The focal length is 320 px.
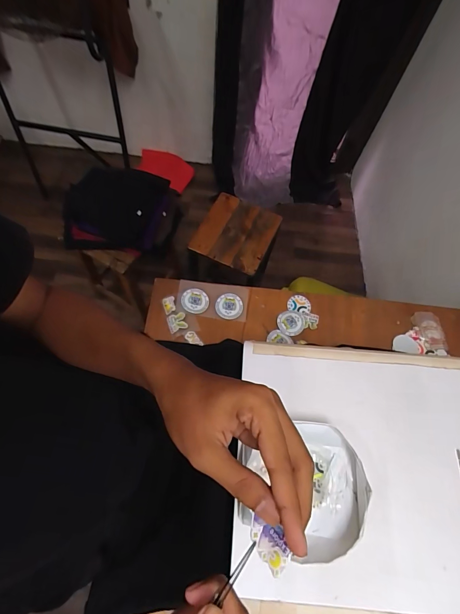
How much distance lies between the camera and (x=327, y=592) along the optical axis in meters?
0.45

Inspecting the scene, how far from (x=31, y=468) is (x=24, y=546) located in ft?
0.21

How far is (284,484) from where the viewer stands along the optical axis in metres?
0.20

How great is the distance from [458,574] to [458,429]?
204 millimetres

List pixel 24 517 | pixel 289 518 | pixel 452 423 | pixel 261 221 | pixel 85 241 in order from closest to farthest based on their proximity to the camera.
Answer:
pixel 289 518
pixel 24 517
pixel 452 423
pixel 85 241
pixel 261 221

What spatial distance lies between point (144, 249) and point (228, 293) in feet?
1.41

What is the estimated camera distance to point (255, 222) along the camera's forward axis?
1266mm

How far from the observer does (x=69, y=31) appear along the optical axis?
134.1cm

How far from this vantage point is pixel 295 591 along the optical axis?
446mm

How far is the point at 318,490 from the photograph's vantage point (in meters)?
0.48

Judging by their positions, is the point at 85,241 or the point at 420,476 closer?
the point at 420,476

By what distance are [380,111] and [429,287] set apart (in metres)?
1.11

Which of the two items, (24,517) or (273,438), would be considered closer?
(273,438)

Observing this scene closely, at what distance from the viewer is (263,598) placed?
44.1 centimetres

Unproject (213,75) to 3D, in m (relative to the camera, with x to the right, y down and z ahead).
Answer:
(-0.090, -1.227, 1.707)

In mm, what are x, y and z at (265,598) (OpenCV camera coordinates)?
(49, 400, 441)

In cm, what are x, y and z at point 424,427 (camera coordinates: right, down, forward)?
(33.3, 20.6, 54.9)

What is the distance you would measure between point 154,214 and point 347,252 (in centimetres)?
130.2

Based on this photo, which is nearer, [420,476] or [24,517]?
[24,517]

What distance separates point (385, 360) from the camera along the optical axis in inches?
23.31

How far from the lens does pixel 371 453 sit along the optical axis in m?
0.54

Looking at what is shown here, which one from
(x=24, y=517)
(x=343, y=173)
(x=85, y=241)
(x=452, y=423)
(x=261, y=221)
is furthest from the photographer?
(x=343, y=173)

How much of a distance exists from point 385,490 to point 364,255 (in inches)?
70.26
